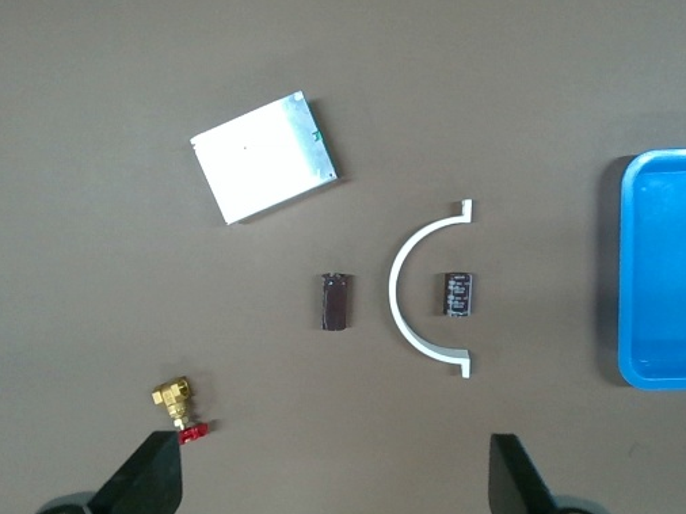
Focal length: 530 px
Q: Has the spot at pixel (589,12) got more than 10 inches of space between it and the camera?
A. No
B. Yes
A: B
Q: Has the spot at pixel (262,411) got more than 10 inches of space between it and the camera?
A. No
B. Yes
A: B
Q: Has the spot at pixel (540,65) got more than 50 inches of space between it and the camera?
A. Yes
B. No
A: B
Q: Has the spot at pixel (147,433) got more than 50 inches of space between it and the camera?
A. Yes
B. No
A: B
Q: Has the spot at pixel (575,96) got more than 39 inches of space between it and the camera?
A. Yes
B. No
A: B
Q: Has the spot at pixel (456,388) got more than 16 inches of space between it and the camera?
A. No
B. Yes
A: B
